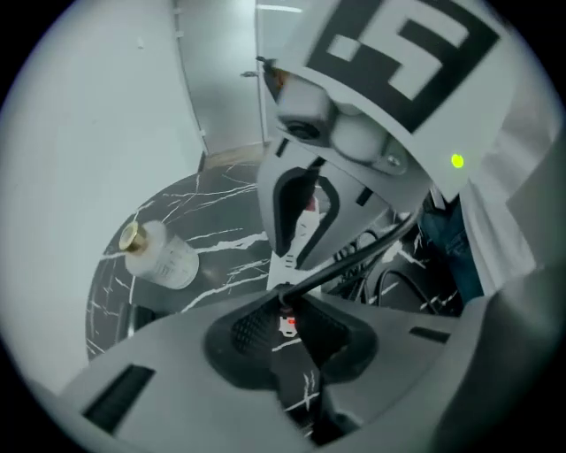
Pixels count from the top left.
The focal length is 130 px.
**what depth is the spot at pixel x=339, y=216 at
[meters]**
roughly 0.100m

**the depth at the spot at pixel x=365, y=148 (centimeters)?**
roughly 6.0cm

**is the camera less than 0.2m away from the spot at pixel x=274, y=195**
yes

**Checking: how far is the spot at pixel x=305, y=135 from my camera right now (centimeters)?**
roughly 7.2cm

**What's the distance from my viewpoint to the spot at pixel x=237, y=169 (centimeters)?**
roughly 28.9cm

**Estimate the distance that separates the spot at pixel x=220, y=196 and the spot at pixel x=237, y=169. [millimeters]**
roughly 92mm

